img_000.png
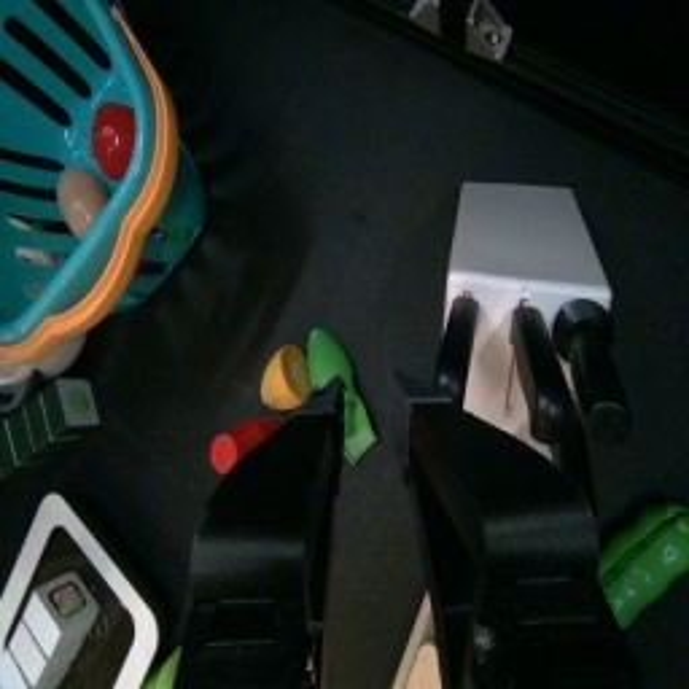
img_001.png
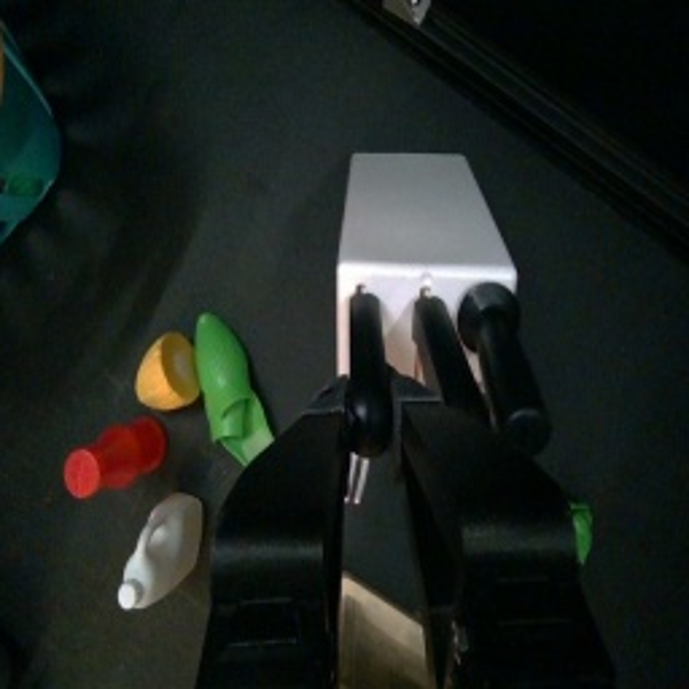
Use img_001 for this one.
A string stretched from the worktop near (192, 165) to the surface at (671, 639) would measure 41.8 cm.
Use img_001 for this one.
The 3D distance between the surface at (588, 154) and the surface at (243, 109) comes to 24.5 cm.
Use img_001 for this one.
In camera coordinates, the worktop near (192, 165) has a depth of 32.0 cm.
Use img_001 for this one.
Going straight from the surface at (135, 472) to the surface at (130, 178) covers 16.8 cm.
